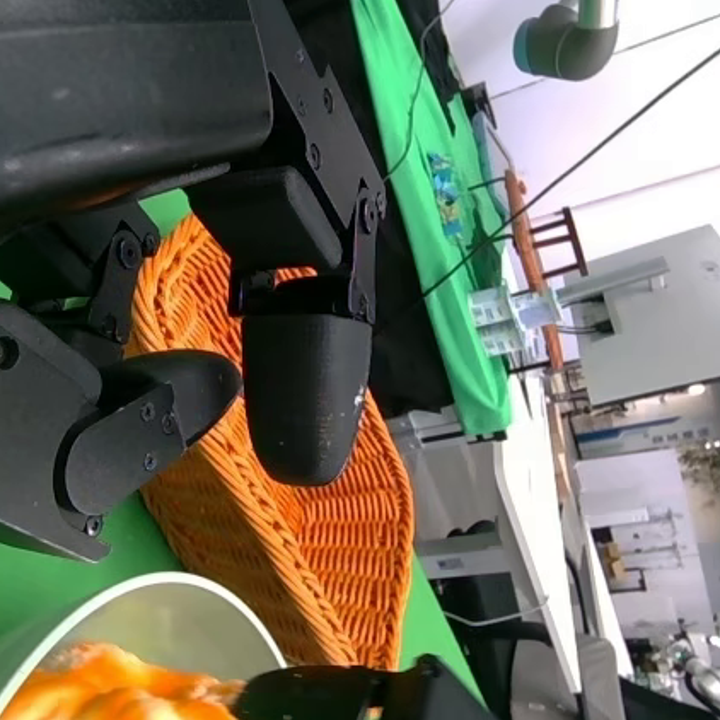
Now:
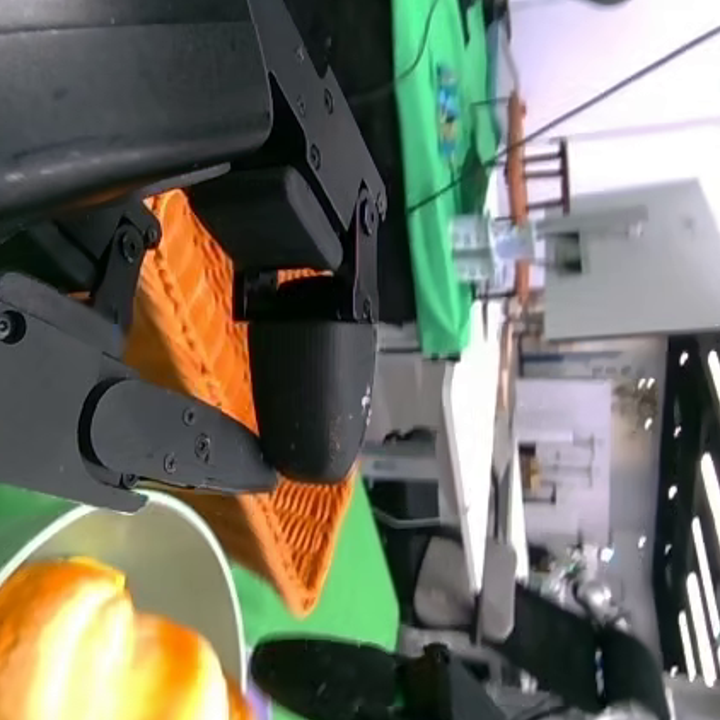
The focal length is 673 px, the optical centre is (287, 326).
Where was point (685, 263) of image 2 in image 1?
[717, 306]
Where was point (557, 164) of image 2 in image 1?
[564, 230]
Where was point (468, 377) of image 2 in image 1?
[519, 456]
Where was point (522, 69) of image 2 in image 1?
[513, 151]
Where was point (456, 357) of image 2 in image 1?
[502, 435]
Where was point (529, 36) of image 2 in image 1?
[514, 121]
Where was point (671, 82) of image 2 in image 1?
[660, 140]
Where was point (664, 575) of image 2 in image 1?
out of view
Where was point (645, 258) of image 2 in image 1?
[676, 308]
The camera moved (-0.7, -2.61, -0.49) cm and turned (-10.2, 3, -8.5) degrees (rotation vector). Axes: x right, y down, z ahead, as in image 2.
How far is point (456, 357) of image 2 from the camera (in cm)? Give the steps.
Same point in image 1: (502, 435)
Lens distortion: small
Corrected for the turn = (502, 435) rotated by (10.2, -3, 8.5) degrees = (452, 341)
Parallax in y = 341 − 357 = -16 px
Pixels from centre = 341 − 326 = 15 px
Depth = (focal length × move down − pixels from centre × move ahead) / parallax = (673 × (-2.61) − 15 × (-0.49)) / (-16) = (-1756.53 − (-7.35)) / (-16) = -1749.18 / (-16) = 109.3 cm
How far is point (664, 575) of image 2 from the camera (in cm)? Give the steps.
Same point in image 1: out of view, so can't triangulate
Depth ≈ 503.1 cm
